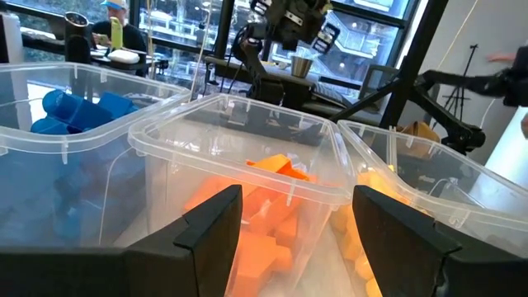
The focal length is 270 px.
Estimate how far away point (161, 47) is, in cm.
336.5
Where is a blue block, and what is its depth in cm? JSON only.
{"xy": [67, 107], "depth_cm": 27.7}
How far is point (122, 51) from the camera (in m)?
1.987
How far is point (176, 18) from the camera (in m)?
3.267
